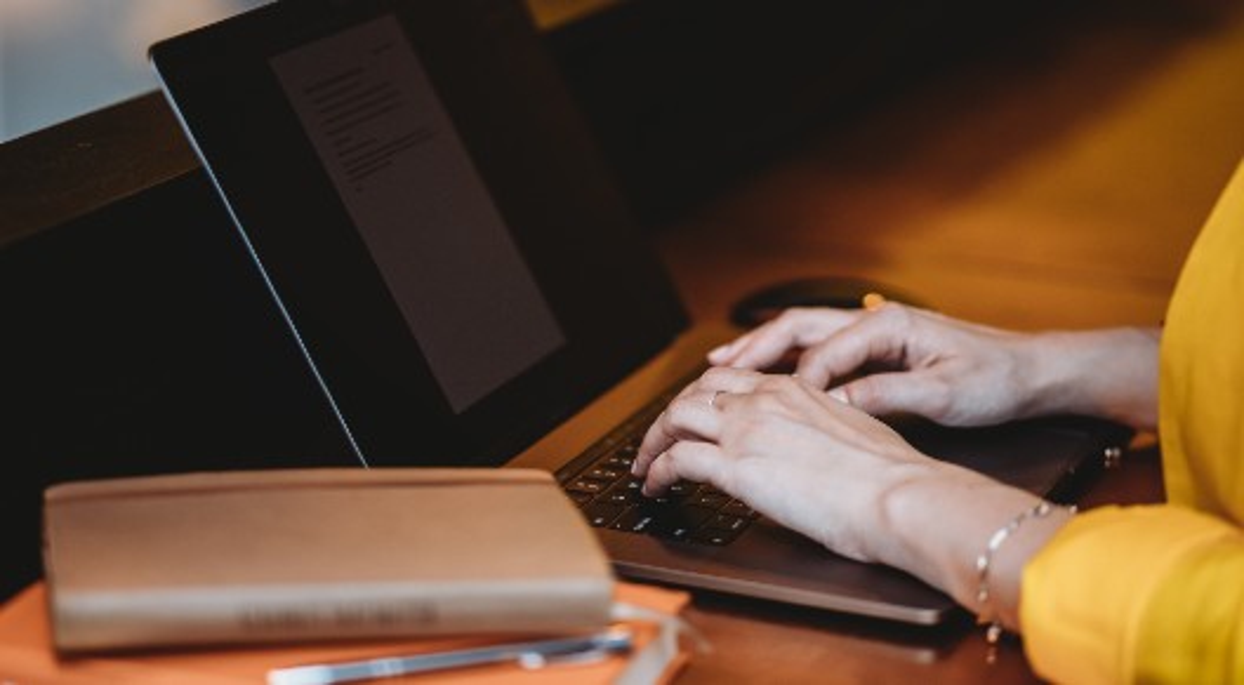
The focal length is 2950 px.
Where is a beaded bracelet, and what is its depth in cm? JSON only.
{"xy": [988, 563], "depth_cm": 116.1}
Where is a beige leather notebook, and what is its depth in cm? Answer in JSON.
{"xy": [319, 559], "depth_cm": 106.6}
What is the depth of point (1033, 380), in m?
1.357
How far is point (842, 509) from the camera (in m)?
1.199
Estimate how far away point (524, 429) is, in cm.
135.2
